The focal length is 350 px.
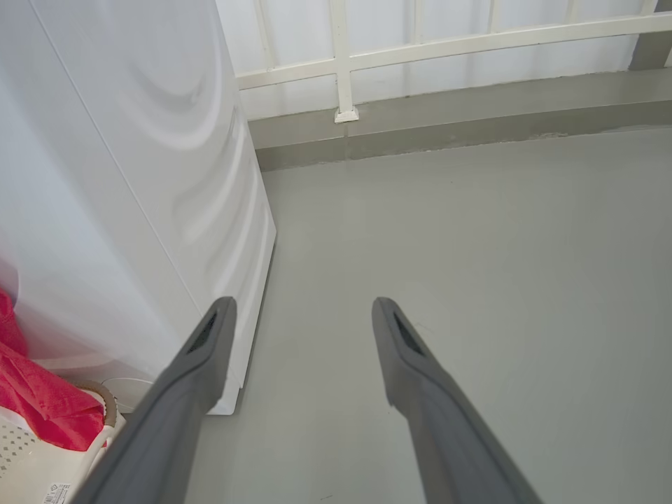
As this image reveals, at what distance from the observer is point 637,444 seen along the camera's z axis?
0.407 meters

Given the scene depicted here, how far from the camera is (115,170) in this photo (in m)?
0.251

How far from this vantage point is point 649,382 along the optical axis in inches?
17.97

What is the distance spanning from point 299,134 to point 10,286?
0.798m

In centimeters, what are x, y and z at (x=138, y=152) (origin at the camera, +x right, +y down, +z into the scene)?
(-17.2, -8.8, 28.1)

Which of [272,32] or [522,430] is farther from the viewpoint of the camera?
[272,32]

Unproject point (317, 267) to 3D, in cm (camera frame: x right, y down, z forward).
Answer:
(-3.8, 3.0, 67.8)

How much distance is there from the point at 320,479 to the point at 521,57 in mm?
1182

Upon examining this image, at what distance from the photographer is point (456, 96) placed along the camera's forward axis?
41.55 inches

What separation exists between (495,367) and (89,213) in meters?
0.506

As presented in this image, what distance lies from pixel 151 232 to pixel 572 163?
89.0cm

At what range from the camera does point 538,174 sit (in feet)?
2.663

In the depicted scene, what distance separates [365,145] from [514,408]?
705 millimetres

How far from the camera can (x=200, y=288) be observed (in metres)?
0.384

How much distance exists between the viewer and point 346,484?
399mm

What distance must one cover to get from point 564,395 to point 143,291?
1.644ft

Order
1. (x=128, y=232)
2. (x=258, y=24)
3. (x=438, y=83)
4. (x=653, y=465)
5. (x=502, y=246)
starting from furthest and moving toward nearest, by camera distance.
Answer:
(x=438, y=83) → (x=258, y=24) → (x=502, y=246) → (x=653, y=465) → (x=128, y=232)

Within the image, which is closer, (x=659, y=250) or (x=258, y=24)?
(x=659, y=250)

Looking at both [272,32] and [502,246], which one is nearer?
[502,246]

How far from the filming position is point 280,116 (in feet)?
3.540

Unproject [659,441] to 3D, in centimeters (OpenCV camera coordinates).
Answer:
(35.5, 20.9, 40.6)

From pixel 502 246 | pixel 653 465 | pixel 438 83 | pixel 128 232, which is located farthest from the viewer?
pixel 438 83

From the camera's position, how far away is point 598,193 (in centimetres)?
73.5
